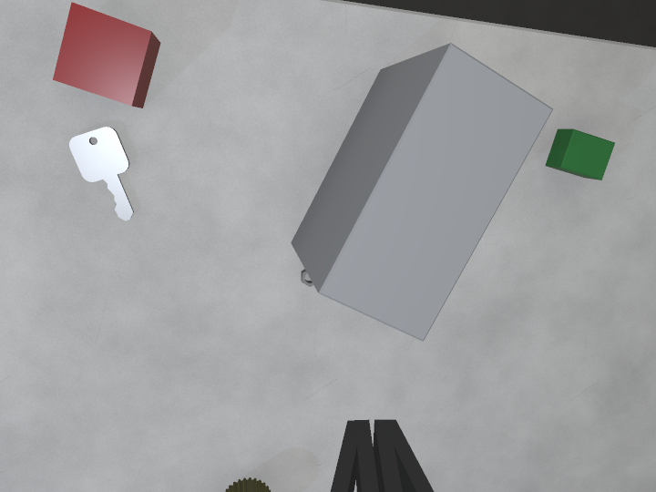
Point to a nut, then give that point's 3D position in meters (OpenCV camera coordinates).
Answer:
(303,279), at (-0.014, 0.019, 0.305)

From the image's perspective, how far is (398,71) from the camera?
0.253 meters

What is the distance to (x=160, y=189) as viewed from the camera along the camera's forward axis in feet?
0.935

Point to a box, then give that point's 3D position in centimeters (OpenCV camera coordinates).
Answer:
(416,186), at (3.5, -2.3, 20.8)

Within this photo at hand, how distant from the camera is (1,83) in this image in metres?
0.261

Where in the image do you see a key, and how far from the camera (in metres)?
[104,163], 0.274 metres

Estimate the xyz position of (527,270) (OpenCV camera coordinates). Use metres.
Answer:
(0.125, 0.015, 0.335)

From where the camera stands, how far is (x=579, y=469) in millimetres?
376

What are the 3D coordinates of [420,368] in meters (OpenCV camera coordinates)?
(0.058, 0.077, 0.336)

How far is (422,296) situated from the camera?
0.717ft

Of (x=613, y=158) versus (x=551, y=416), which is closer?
(x=613, y=158)

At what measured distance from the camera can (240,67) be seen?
0.279 m

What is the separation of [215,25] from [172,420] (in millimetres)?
222

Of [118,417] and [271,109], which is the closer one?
[271,109]

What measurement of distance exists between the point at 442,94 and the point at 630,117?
189 mm

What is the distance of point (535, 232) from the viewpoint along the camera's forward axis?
331 millimetres

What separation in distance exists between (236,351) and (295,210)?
9.0cm

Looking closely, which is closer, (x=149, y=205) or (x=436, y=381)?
(x=149, y=205)

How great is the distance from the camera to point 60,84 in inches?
10.46

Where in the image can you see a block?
[107, 56]

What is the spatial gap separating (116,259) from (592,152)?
27.4cm
